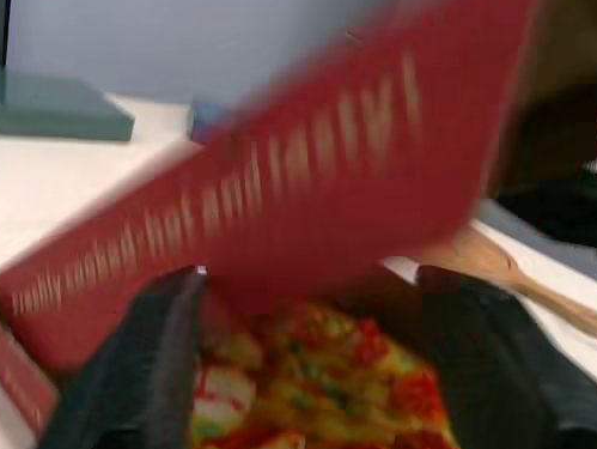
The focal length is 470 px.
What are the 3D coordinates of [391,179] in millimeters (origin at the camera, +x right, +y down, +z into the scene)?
(15, -7, 80)

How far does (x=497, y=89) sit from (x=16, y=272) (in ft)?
0.55

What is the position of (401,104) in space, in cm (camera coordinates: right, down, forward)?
(1.7, -1.9, 7.8)

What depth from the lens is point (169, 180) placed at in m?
0.11

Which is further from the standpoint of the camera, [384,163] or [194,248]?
[194,248]

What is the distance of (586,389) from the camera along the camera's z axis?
65mm

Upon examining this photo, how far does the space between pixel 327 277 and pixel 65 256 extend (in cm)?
9.4

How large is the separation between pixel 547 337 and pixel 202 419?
0.12 meters

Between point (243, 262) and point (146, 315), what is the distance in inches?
1.14

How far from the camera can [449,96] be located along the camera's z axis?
7.4 centimetres

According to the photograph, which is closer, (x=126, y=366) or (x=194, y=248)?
(x=126, y=366)

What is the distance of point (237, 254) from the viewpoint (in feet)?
0.33

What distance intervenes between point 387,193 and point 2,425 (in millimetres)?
167

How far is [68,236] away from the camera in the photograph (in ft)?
0.46

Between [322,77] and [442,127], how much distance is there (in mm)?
22

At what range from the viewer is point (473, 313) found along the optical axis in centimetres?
7.8

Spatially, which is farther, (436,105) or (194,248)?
(194,248)

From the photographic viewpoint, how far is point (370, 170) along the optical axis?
3.22 inches

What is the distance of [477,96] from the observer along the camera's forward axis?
0.07 m

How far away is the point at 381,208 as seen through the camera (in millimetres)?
83

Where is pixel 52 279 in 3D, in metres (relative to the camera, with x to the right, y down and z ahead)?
(-0.082, 0.018, 0.152)
